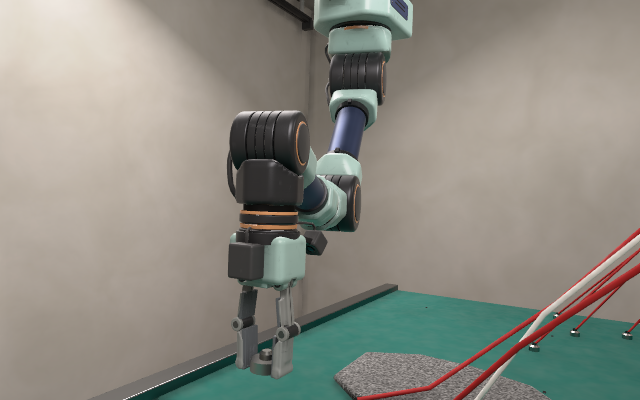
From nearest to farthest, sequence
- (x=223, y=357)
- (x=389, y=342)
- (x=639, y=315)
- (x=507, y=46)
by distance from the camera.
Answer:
(x=223, y=357)
(x=389, y=342)
(x=639, y=315)
(x=507, y=46)

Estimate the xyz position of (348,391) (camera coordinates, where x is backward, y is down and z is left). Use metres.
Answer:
(-0.803, 0.337, -0.050)

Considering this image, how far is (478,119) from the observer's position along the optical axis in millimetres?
2624

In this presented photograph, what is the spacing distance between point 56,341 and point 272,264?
1655 mm

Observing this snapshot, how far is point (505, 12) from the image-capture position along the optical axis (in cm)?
255.5

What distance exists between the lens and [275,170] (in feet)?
1.513

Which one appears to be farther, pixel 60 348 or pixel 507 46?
pixel 507 46

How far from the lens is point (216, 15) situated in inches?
94.64

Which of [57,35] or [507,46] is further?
[507,46]

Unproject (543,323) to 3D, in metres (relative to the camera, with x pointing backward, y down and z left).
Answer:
(-1.334, 0.361, -0.653)

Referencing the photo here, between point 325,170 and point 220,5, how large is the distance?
1973 millimetres

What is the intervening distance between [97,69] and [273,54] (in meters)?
1.233

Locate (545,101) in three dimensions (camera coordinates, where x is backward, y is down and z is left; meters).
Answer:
(-2.449, -0.529, -1.210)

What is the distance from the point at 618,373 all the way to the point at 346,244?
2.141 metres

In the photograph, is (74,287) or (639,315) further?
(639,315)

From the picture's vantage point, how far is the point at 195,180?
7.591ft

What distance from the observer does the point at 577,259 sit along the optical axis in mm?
2366

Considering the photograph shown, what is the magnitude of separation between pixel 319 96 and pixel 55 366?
7.248 ft

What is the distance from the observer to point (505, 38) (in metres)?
2.554

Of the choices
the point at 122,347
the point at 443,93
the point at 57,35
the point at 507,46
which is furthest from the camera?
the point at 443,93

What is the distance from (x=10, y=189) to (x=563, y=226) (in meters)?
2.496

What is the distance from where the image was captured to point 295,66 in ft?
10.025

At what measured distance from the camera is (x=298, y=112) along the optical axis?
0.476 meters
